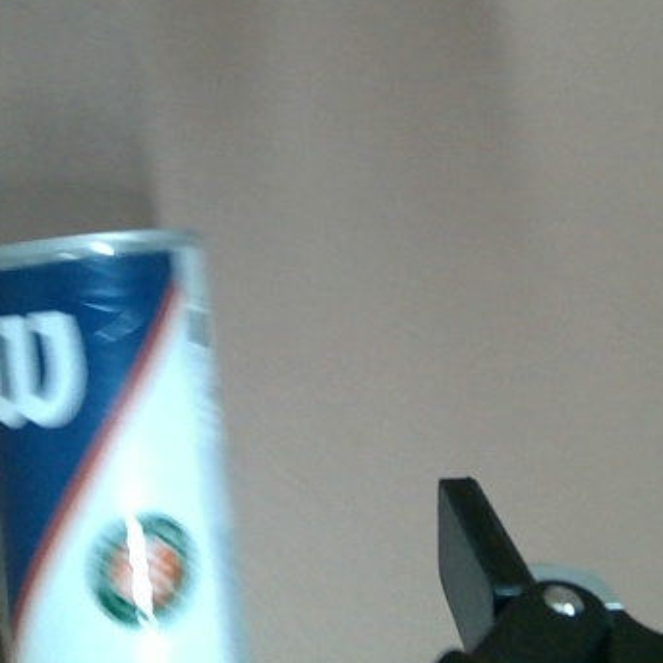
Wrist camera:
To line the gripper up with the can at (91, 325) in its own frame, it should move 3.8 centimetres to the left and 2.5 centimetres up.
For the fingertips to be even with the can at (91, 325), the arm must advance 4.9 centimetres.
